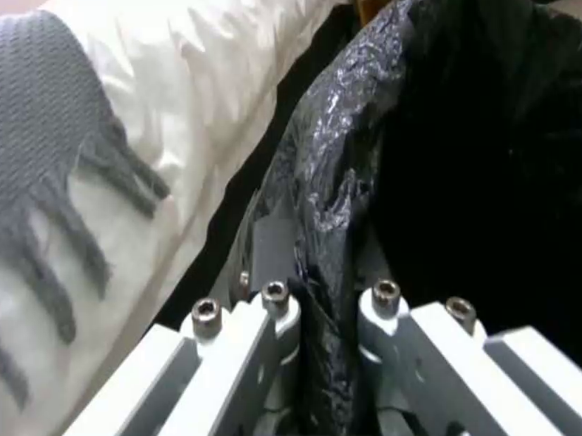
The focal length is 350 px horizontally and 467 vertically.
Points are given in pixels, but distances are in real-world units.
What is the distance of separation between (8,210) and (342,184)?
0.302 metres

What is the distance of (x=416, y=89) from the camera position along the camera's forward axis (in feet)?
0.459

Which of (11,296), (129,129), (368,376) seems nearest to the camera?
(368,376)

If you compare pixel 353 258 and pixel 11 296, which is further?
pixel 11 296

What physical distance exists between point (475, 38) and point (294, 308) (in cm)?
12.0

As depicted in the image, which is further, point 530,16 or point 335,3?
point 335,3

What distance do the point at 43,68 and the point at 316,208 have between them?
0.349 meters

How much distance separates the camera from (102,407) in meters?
0.066

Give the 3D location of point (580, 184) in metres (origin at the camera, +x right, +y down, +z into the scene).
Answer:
(0.141, -0.012, 0.171)

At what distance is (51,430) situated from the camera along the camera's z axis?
277mm

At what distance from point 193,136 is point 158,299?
17.1 cm

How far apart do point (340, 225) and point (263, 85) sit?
21.44 inches

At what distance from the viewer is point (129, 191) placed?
0.374 m

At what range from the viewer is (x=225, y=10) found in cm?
55.1

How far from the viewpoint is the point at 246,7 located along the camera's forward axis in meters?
0.601

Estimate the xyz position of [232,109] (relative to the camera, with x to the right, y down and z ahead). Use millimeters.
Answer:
(-94, -130, 542)

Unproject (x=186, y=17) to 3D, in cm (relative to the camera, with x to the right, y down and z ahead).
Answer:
(-15.1, -21.6, 48.0)

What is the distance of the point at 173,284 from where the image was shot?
1.437 feet

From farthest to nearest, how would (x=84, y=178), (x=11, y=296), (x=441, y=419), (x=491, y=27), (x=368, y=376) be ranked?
1. (x=84, y=178)
2. (x=11, y=296)
3. (x=491, y=27)
4. (x=368, y=376)
5. (x=441, y=419)

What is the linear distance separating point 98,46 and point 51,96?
7.7 centimetres

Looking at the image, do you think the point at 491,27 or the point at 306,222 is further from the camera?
the point at 491,27

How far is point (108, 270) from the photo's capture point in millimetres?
329

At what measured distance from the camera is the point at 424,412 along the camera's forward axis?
0.267ft
